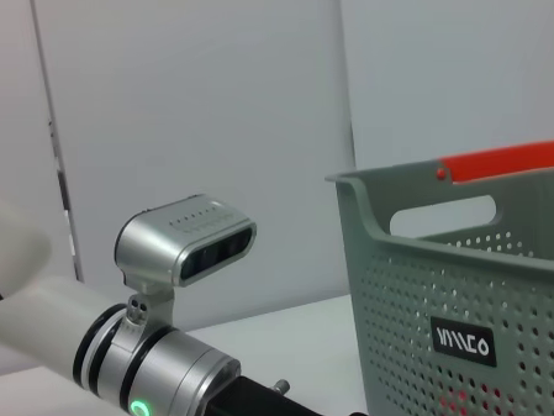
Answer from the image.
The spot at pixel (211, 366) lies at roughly 17.6 inches from the camera.
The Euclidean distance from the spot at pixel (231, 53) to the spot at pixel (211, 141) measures 4.3 inches.
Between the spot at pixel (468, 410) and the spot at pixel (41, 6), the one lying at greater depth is the spot at pixel (41, 6).
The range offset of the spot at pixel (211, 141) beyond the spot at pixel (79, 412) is 9.4 inches.
